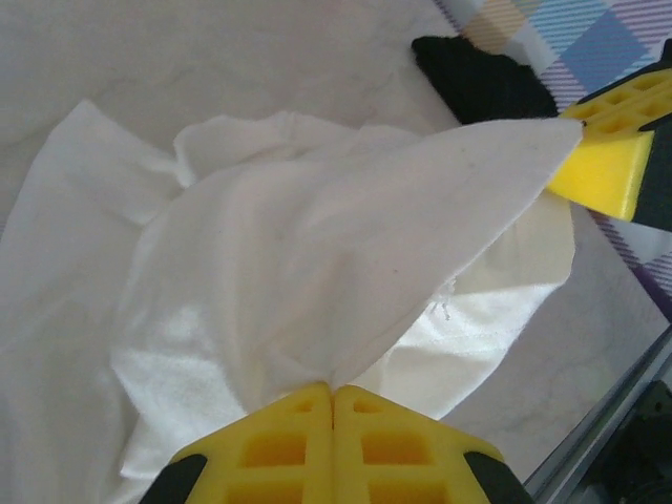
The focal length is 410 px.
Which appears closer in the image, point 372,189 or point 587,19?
point 372,189

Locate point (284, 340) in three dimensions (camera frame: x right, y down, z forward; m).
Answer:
(-0.013, 0.024, 0.112)

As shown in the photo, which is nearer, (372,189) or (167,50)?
(372,189)

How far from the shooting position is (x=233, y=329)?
4.74 inches

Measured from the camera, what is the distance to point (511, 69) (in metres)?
0.63

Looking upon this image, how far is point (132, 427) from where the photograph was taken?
0.23 metres

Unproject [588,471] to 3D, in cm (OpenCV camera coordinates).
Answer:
(23.3, 19.7, 36.8)

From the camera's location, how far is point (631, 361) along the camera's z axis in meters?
0.48

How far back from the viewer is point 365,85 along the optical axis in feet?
1.66

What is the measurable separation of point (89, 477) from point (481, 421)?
283mm

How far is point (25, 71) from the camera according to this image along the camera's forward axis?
1.003ft

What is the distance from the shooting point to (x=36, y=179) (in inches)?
10.48

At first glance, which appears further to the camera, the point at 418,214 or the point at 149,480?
the point at 149,480

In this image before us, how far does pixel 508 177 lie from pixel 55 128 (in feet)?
1.02

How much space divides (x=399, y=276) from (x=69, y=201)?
0.822ft

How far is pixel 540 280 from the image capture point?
141mm

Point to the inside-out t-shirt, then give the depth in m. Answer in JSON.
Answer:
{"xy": [315, 252], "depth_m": 0.124}

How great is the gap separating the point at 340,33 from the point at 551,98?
383 millimetres
